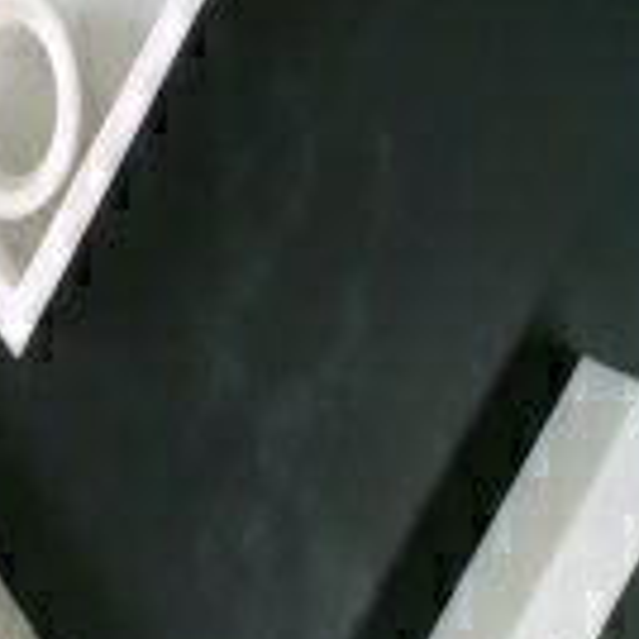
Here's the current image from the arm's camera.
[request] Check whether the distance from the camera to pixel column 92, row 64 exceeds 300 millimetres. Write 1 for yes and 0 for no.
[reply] 0
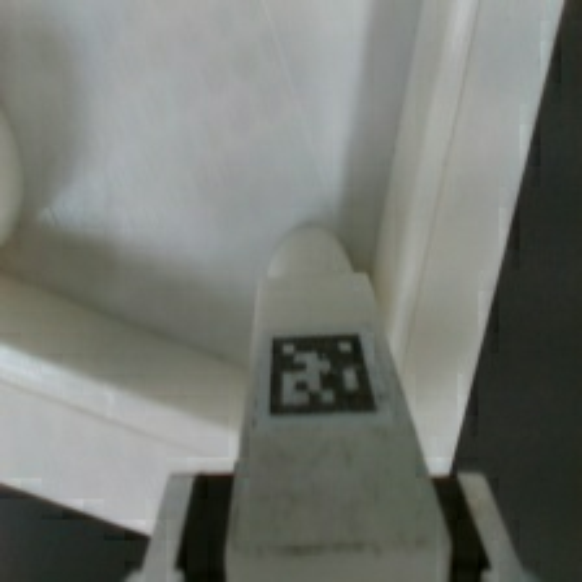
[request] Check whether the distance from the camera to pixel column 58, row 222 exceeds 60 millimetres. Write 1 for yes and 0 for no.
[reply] 1
